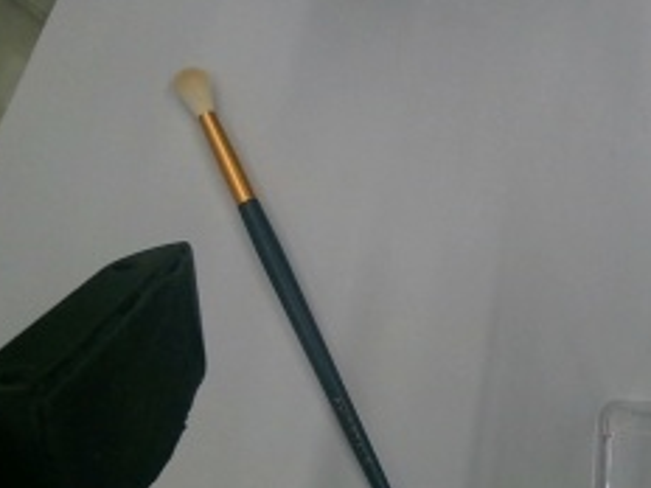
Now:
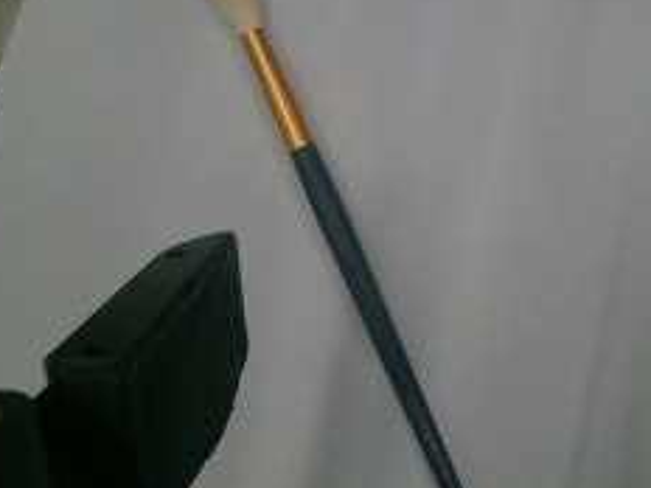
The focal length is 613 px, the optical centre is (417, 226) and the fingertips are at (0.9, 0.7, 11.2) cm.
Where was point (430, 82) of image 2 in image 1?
[350, 151]
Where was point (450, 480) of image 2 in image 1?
[373, 466]
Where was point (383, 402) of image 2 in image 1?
[315, 401]
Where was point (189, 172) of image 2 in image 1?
[151, 222]
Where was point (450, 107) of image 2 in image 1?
[366, 169]
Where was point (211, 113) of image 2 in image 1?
[172, 176]
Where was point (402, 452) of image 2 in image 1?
[331, 443]
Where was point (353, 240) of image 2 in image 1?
[289, 272]
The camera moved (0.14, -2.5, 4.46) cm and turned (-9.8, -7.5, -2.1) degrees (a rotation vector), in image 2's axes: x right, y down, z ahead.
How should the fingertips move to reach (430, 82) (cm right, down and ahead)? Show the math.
In image 1: (350, 151)
Lens distortion: small
Corrected for the turn = (350, 151) rotated by (9.8, 7.5, 2.1) degrees = (435, 41)
Shift in y = 41 - 82 = -41 px
Pixels from centre = 41 - 226 = -185 px
Depth = (focal length * move down - pixels from centre * move ahead) / shift = (613 * (-2.5) - (-185) * 4.46) / (-41) = (-1532.5 - (-825.1)) / (-41) = -707.4 / (-41) = 17.3 cm
Right of the camera = (x - centre x) * depth / focal length = (430 - 417) * 17.3 / 613 = 0.4 cm
Down from the camera = (y - centre y) * depth / focal length = (82 - 226) * 17.3 / 613 = -4.1 cm
Offset = (right, down, depth) - fingertips = (0.4, -4.1, 17.3) - (0.9, 0.7, 11.2) = (-0.5, -4.8, 6.1) cm
Between the fingers? no
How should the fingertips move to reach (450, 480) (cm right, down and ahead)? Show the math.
In image 1: (373, 466)
Lens distortion: small
Corrected for the turn = (373, 466) rotated by (9.8, 7.5, 2.1) degrees = (447, 351)
Shift in y = 351 - 480 = -129 px
Pixels from centre = 351 - 226 = 125 px
Depth = (focal length * move down - pixels from centre * move ahead) / shift = (613 * (-2.5) - 125 * 4.46) / (-129) = (-1532.5 - 557.5) / (-129) = -2090 / (-129) = 16.2 cm
Right of the camera = (x - centre x) * depth / focal length = (450 - 417) * 16.2 / 613 = 0.9 cm
Down from the camera = (y - centre y) * depth / focal length = (480 - 226) * 16.2 / 613 = 6.7 cm
Offset = (right, down, depth) - fingertips = (0.9, 6.7, 16.2) - (0.9, 0.7, 11.2) = (0.0, 6.0, 5.0) cm
Between the fingers? no
